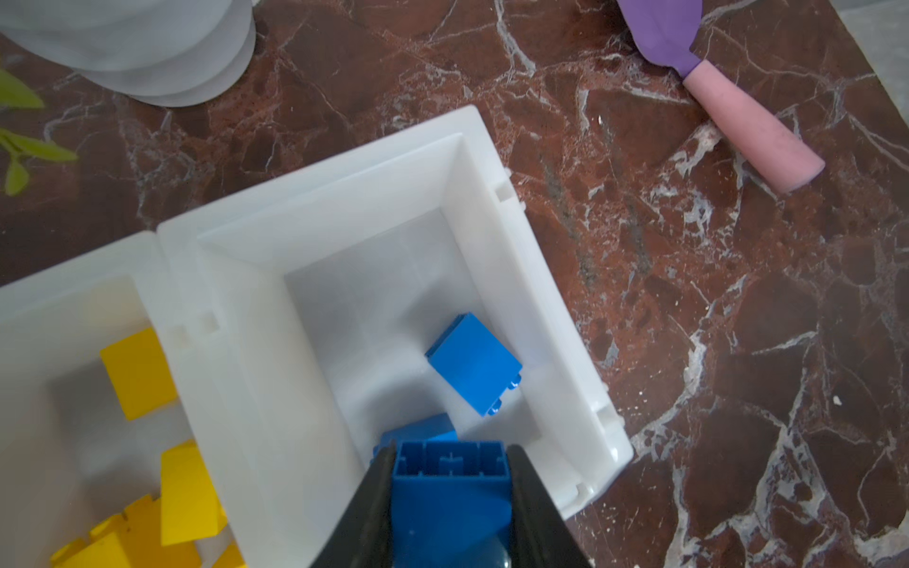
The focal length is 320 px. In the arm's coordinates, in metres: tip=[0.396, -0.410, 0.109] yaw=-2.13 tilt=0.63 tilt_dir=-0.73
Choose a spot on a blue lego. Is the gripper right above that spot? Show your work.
Blue lego: pixel (450, 496)
Going straight down, the gripper lands at: (450, 467)
Gap right in the picture ≈ -0.002 m
Gap up in the picture ≈ -0.002 m
Picture right, in the arm's axes = (cos(yaw), sin(yaw)) = (cos(-2.13), sin(-2.13)) = (-0.531, -0.848)
Picture up, in the arm's axes = (-sin(yaw), cos(yaw)) = (0.848, -0.531)
Move = gap right · picture right + gap up · picture up = -0.002 · (-0.531, -0.848) + (-0.002) · (0.848, -0.531) = (-0.001, 0.003) m
Target = tip + move = (0.396, -0.410) + (-0.001, 0.003) = (0.395, -0.407) m
Distance to move = √((-0.001)² + 0.003²) = 0.003 m
Lined up (within 0.02 m)? 0.003 < 0.02, so yes
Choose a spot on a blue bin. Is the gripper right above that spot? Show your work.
Blue bin: pixel (496, 235)
Going straight down, the gripper lands at: (450, 467)
Gap right in the picture ≈ 0.022 m
Gap up in the picture ≈ 0.074 m
Picture right, in the arm's axes = (cos(yaw), sin(yaw)) = (cos(-2.13), sin(-2.13)) = (-0.531, -0.848)
Picture up, in the arm's axes = (-sin(yaw), cos(yaw)) = (0.848, -0.531)
Move = gap right · picture right + gap up · picture up = 0.022 · (-0.531, -0.848) + 0.074 · (0.848, -0.531) = (0.051, -0.058) m
Target = tip + move = (0.396, -0.410) + (0.051, -0.058) = (0.447, -0.468) m
Distance to move = √(0.051² + (-0.058)²) = 0.077 m
Lined up (within 0.02 m)? 0.077 ≥ 0.02, so no
